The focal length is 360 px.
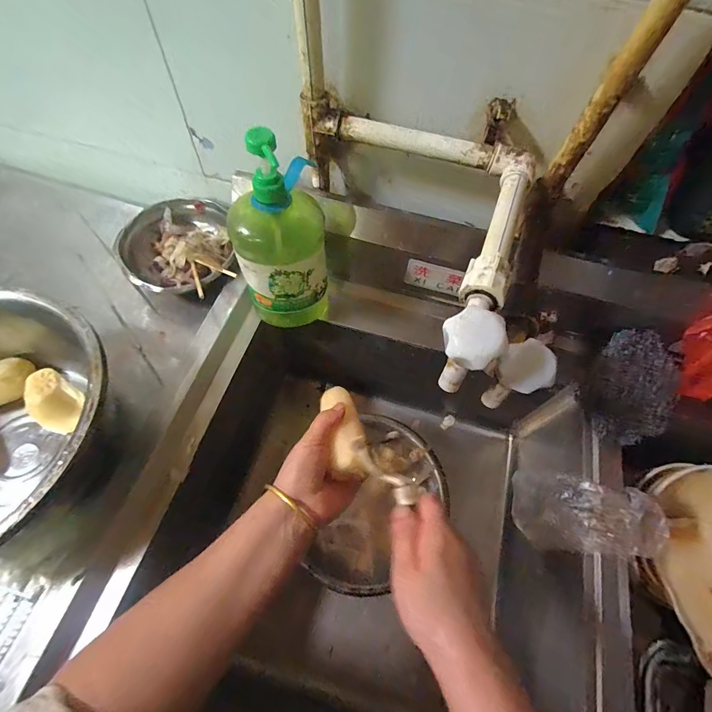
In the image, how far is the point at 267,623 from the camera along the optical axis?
0.562m

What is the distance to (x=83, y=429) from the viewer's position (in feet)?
1.202

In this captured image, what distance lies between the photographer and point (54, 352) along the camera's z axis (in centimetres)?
55.7

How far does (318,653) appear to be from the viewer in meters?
0.562

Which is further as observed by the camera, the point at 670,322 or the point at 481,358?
the point at 670,322

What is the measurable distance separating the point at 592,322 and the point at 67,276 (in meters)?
0.878

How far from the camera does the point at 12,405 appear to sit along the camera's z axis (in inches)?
19.89

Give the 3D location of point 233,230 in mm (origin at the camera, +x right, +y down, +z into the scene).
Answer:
(-148, -151, 435)

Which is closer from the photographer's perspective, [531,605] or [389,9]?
[389,9]

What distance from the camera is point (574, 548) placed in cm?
45.0

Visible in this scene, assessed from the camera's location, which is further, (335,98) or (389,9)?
(335,98)

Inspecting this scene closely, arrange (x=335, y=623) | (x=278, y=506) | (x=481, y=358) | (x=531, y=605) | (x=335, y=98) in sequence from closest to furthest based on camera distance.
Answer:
(x=481, y=358), (x=278, y=506), (x=335, y=98), (x=531, y=605), (x=335, y=623)

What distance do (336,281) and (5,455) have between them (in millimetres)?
524

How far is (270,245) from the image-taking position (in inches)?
18.37

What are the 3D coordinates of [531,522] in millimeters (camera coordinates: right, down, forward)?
(255, 241, 521)

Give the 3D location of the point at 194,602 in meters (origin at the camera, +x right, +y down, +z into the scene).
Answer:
(-0.122, 0.186, 0.271)

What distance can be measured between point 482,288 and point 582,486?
1.094 feet

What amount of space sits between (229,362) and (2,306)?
0.286 metres

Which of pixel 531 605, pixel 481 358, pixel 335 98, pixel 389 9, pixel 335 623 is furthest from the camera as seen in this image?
pixel 335 623

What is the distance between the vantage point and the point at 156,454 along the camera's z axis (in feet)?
1.502

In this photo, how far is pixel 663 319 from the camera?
531mm

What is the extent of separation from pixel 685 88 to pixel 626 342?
30.3cm

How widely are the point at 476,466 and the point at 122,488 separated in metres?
0.612
